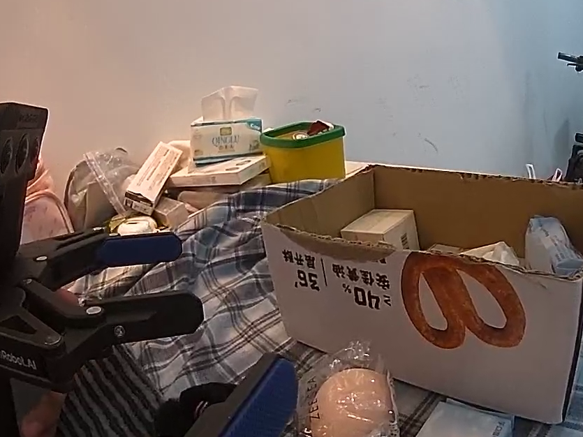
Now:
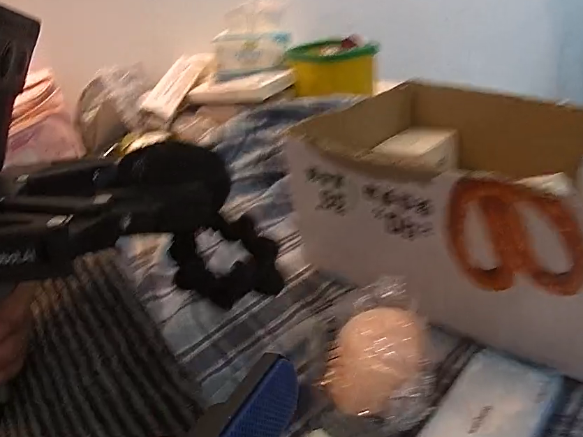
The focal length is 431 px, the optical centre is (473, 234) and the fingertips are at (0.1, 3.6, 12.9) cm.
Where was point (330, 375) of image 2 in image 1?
[312, 425]
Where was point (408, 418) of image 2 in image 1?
out of view
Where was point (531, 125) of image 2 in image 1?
[480, 198]
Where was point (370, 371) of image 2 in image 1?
[345, 420]
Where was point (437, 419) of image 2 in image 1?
out of view
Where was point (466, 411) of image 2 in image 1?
out of view
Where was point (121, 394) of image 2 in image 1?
out of view
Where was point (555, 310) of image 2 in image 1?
[500, 361]
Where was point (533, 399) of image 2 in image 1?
out of view
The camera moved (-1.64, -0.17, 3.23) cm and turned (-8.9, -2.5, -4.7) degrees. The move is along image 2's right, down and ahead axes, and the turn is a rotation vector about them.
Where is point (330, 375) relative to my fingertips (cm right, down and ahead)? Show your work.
In image 1: (312, 425)
Lens distortion: too large to triangulate
Depth: about 16.1 cm
Right of the camera: about -5.8 cm
Down from the camera: about 5.7 cm
Offset = (right, down, depth) - fingertips = (-5.8, 5.7, 16.1) - (0.1, 3.6, 12.9) = (-5.9, 2.1, 3.2) cm
If I closed now, would that point be between the fingertips? no
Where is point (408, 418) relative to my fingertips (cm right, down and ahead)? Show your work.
In image 1: out of view, so can't triangulate
Depth: about 15.7 cm
Right of the camera: about -2.5 cm
Down from the camera: about 7.2 cm
Offset = (right, down, depth) - fingertips = (-2.5, 7.2, 15.7) - (0.1, 3.6, 12.9) = (-2.6, 3.6, 2.8) cm
If I closed now, would that point be between the fingertips? no
